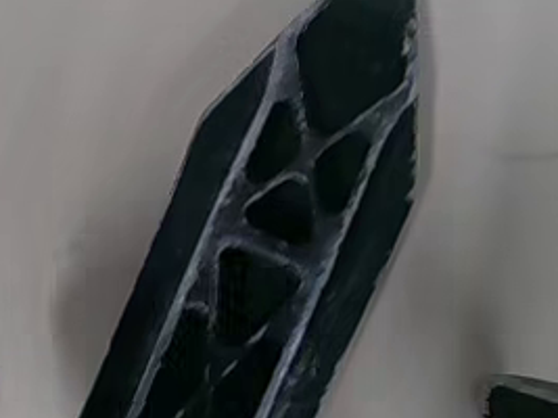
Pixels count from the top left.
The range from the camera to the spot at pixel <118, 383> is 3.7 inches.
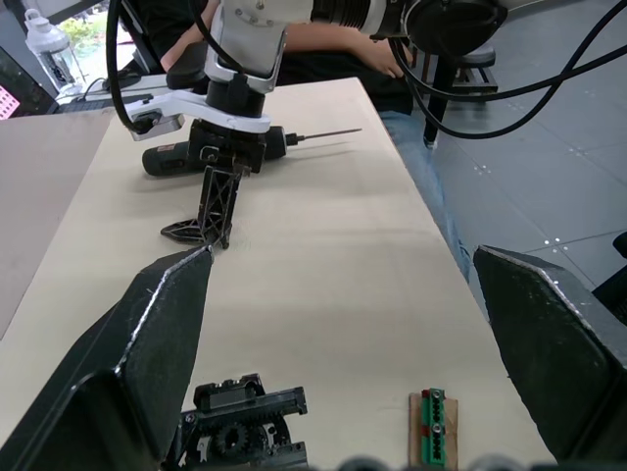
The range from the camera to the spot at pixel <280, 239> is 14.5 inches.
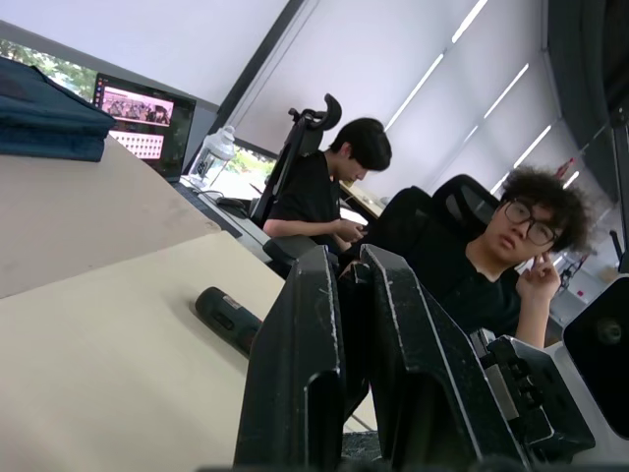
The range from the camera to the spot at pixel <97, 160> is 20.8 inches.
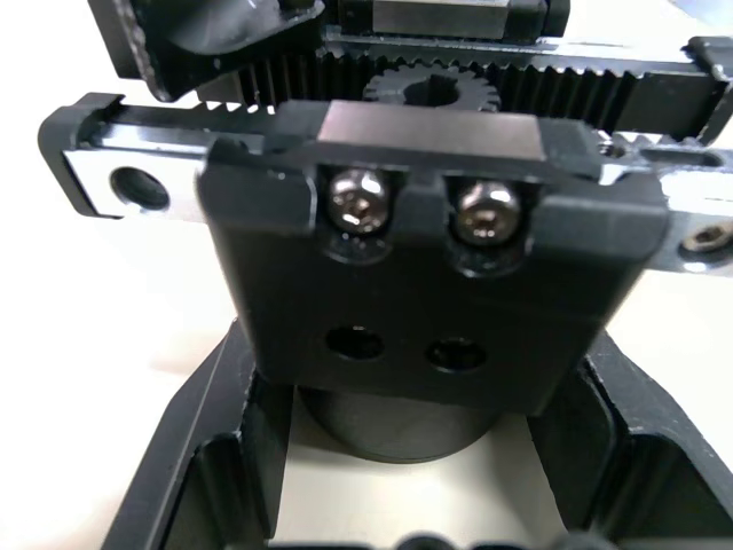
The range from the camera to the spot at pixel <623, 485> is 2.4 inches.
